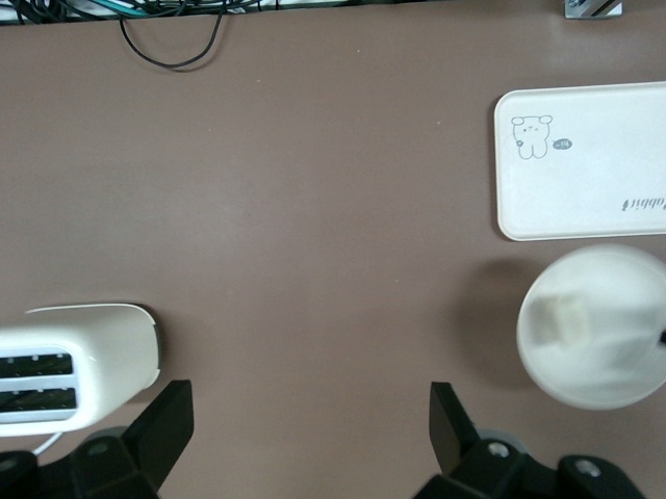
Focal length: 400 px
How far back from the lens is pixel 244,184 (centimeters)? about 61.0 centimeters
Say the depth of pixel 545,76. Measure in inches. about 23.3 inches
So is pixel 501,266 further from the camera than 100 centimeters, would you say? no
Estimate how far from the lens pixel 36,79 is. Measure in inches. about 24.0 inches
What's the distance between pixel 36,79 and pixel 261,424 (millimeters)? about 632 millimeters
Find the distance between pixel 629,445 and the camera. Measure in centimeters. about 61.5 centimeters
